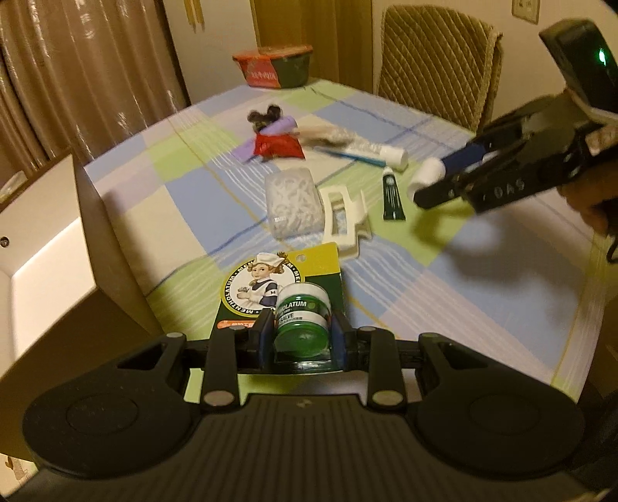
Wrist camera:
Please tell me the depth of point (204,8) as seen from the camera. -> About 69.9 cm.
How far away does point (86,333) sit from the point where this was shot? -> About 14.2 cm.
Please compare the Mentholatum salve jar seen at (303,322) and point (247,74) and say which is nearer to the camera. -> The Mentholatum salve jar seen at (303,322).
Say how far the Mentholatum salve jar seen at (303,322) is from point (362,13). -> About 109.7 cm.
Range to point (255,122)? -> About 44.3 cm.
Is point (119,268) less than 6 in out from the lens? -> No.
